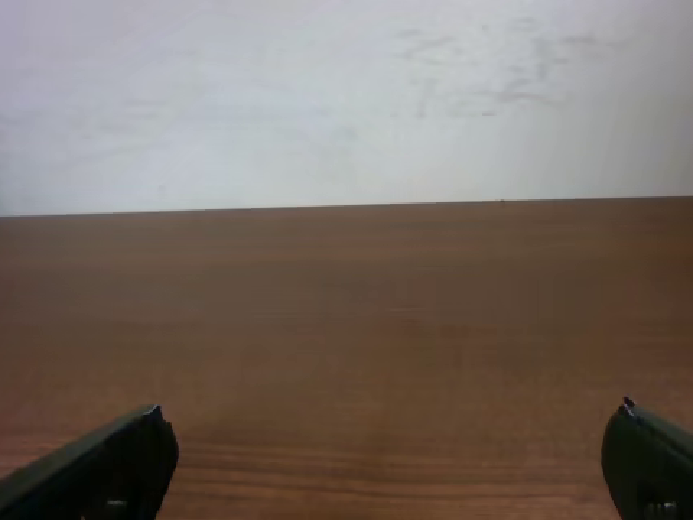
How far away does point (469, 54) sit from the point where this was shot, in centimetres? About 52.1 centimetres.
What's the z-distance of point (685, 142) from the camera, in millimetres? About 536 millimetres.
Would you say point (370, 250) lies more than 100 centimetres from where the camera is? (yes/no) No.
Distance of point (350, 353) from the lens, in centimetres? About 37.2 centimetres.
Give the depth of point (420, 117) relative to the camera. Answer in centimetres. About 56.3 centimetres.
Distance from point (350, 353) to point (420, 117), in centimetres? About 32.4 centimetres.
